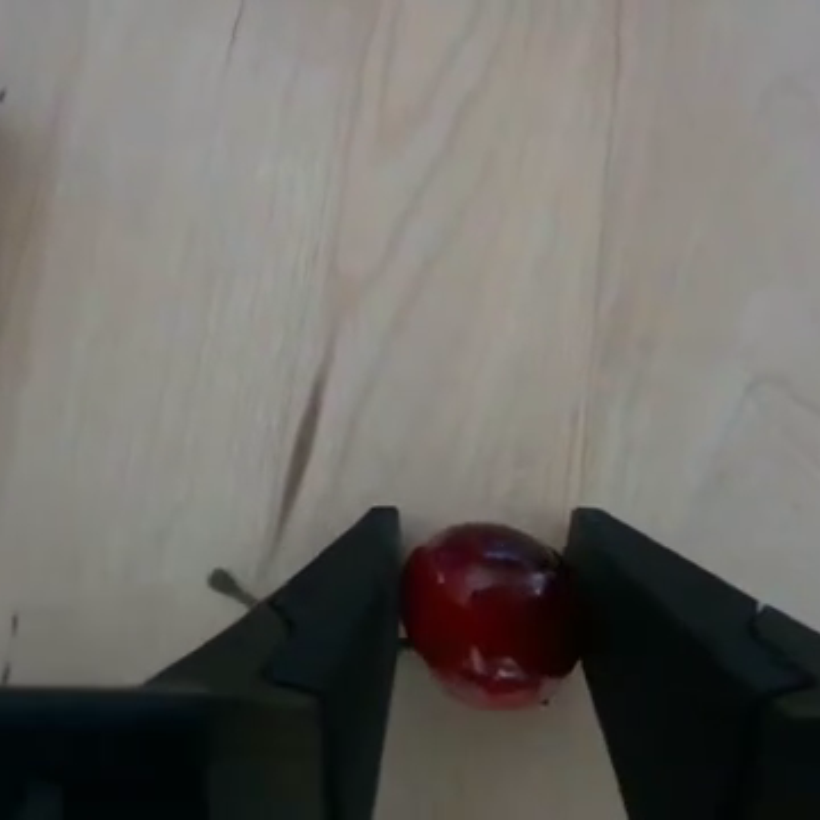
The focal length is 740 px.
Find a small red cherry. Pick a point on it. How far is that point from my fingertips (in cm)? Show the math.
Where the fingertips would meet: at (467, 547), depth ≈ 11.0 cm
Small red cherry: at (488, 613), depth ≈ 8.6 cm
Ahead = object depth − fingertip depth = 8.6 − 11.0 = -2.4 cm
Right of the fingertips ≈ 0.0 cm
Down from the fingertips ≈ 0.4 cm
Total distance = √(ahead² + right² + down²) = √((-2.4)² + 0.0² + 0.4²) = 2.4 cm
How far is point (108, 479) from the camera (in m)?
0.10
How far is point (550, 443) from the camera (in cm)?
10.8
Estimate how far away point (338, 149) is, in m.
0.12
